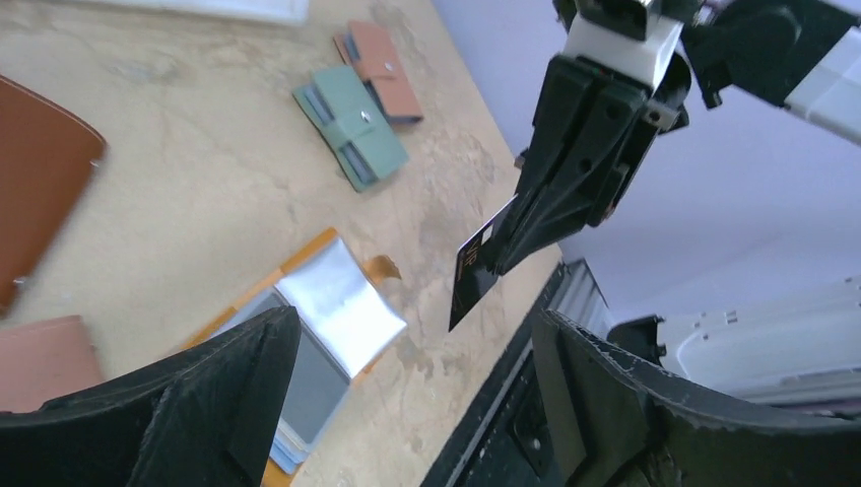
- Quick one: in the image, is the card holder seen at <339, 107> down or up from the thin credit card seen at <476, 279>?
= up
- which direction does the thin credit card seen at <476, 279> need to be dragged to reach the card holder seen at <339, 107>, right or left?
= left
